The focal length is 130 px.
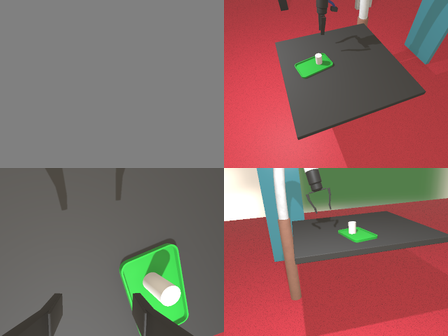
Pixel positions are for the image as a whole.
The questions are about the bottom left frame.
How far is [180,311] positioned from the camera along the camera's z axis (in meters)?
0.35

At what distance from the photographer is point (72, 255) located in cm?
23.4

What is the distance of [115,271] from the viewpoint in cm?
27.1

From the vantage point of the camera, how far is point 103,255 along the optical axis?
9.97 inches

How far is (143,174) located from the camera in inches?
9.40

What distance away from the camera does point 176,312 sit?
35.0 centimetres

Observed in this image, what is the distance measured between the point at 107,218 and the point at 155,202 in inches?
3.93

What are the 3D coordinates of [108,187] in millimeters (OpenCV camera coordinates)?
(-7, -111, 225)

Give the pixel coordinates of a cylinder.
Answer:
(162, 289)

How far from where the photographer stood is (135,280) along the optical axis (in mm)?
287

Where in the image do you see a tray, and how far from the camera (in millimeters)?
(162, 266), 299 millimeters

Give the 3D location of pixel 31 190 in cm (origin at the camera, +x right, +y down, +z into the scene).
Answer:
(-12.5, -9.5, 19.0)

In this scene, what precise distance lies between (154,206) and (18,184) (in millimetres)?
233

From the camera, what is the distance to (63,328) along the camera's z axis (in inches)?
10.49
